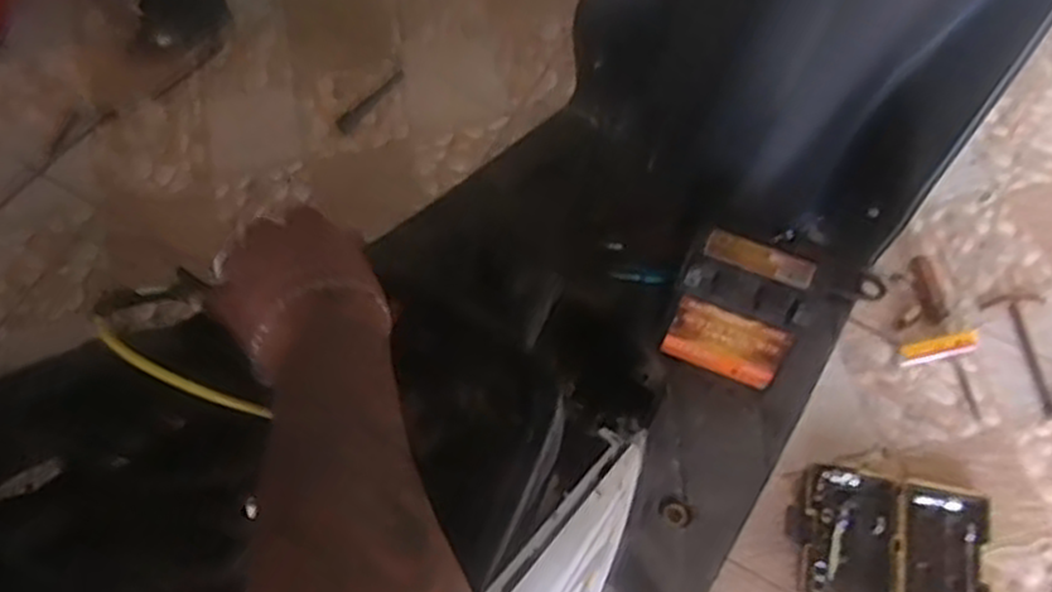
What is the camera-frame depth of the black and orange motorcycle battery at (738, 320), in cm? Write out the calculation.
Edges: (765, 245), (719, 377)
Actual span across the line of sight ~ 11.8 cm
Span in the image = sqrt((765 - 719)**2 + (377 - 245)**2) = 140 px
Focal length ~ 880 px
Depth = focal length * actual span / span in the image = 880 * 11.8 / 140 = 74.2 cm
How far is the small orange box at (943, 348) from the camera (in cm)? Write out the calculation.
Edges: (896, 357), (979, 339)
Actual span across the line of sight ~ 9.8 cm
Span in the image = sqrt((979 - 896)**2 + (357 - 339)**2) = 85 px
Depth = focal length * actual span / span in the image = 880 * 9.8 / 85 = 101.5 cm
